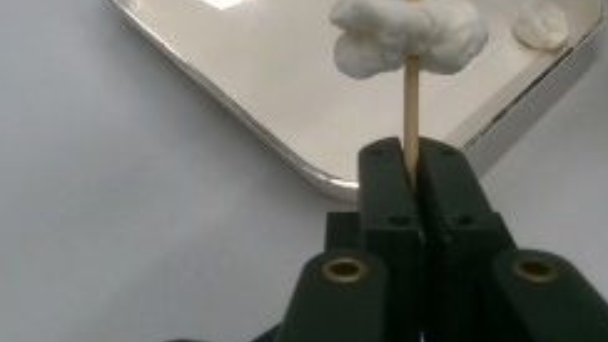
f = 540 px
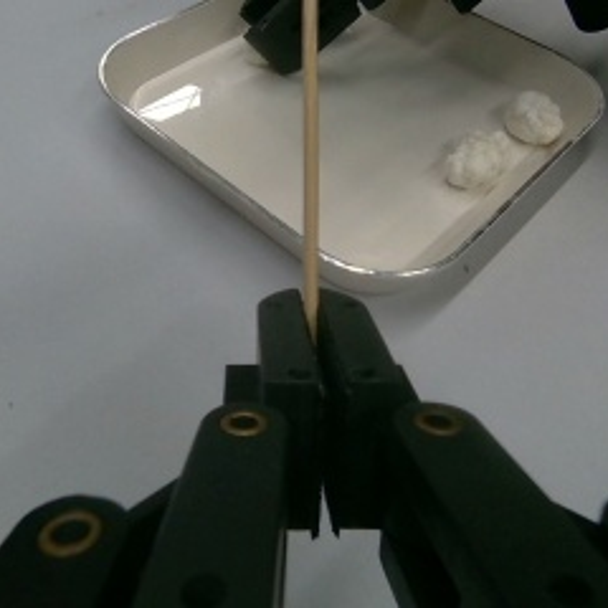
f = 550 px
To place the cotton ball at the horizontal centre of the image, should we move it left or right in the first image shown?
left
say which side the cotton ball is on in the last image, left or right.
right
